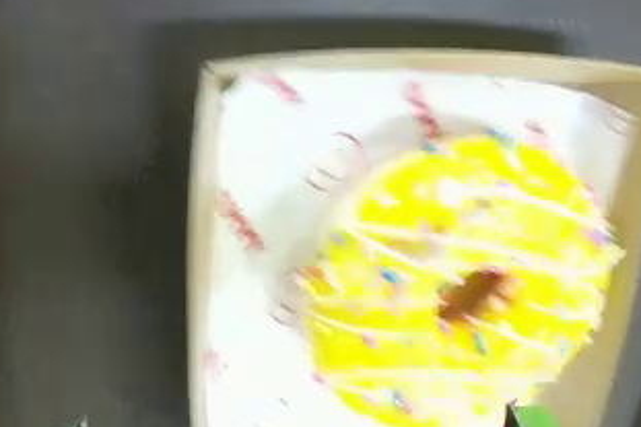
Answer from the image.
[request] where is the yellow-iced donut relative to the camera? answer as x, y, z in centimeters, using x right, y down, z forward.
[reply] (3.8, 2.3, 19.8)
